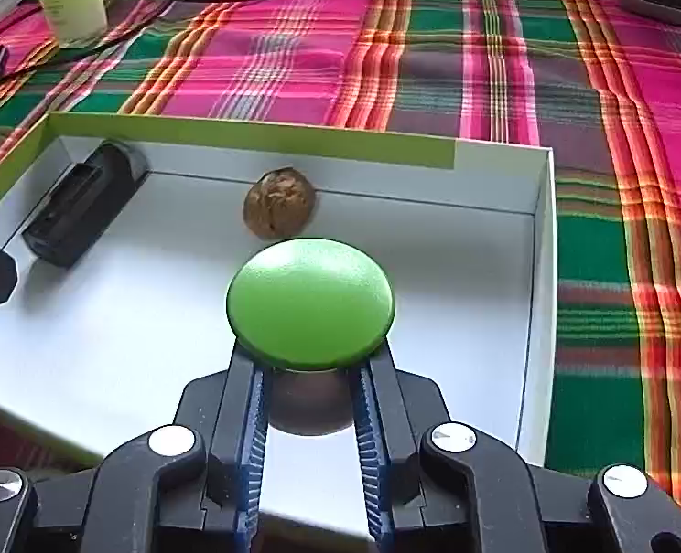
- distance camera to the surface at x=405, y=432: 8.3 cm
- the surface at x=505, y=239 depth (from camera): 21.7 cm
- the surface at x=635, y=77 to the surface at x=6, y=438 dist: 36.2 cm
- the surface at x=108, y=0/the surface at x=635, y=77 farther from lens: The surface at x=108, y=0
- the surface at x=469, y=269 observed depth: 21.1 cm
- the surface at x=194, y=491 depth: 7.6 cm
- measured distance the surface at x=108, y=0 to the surface at x=405, y=432: 49.2 cm
- direct distance the surface at x=505, y=239–the surface at x=469, y=269: 2.1 cm
